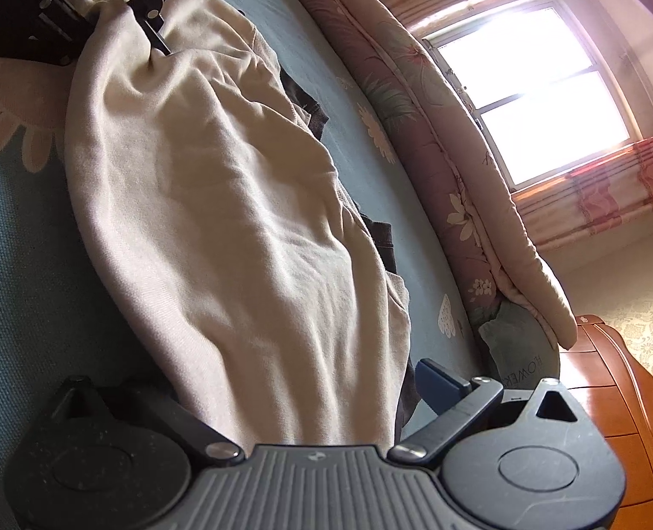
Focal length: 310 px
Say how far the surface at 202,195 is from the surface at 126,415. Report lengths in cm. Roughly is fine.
12 centimeters.

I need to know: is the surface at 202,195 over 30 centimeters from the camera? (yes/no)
No.

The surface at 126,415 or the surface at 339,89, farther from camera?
The surface at 339,89.

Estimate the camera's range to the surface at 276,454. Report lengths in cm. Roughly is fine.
5 centimeters.

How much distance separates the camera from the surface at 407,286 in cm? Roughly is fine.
40 centimeters.

